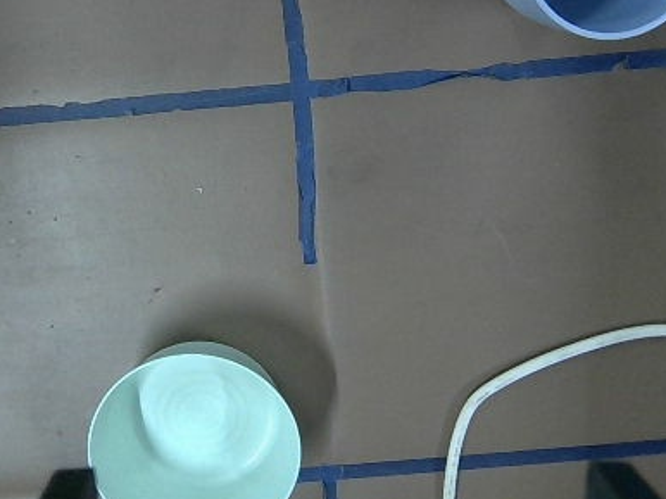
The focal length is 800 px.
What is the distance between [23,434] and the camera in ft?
1.614

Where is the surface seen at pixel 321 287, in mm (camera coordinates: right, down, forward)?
(-7, 22, 473)

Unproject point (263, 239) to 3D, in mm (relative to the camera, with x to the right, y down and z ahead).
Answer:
(-41, -6, 462)

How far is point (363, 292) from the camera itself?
1.560 feet

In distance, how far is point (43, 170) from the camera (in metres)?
0.443

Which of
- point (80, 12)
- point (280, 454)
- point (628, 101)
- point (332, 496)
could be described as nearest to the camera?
point (80, 12)

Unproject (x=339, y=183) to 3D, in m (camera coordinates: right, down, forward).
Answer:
(0.003, -0.038, 0.455)

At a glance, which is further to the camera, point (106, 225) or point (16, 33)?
point (106, 225)

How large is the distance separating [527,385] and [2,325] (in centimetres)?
31.7

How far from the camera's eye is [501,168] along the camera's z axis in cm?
45.7

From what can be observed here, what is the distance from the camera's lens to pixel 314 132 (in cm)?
44.5

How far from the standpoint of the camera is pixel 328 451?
50.6 cm

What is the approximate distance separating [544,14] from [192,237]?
0.228 metres

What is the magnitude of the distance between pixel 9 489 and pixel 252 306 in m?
0.197

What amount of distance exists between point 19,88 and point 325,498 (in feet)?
1.015

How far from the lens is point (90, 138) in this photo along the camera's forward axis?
0.439 m

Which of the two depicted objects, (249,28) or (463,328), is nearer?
(249,28)

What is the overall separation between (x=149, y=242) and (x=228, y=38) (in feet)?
0.414

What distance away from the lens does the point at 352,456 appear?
50.8cm

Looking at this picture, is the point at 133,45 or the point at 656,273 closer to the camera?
the point at 133,45

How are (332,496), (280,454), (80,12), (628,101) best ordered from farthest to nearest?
(332,496), (280,454), (628,101), (80,12)

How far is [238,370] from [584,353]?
8.12 inches

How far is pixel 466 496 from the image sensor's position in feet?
1.704
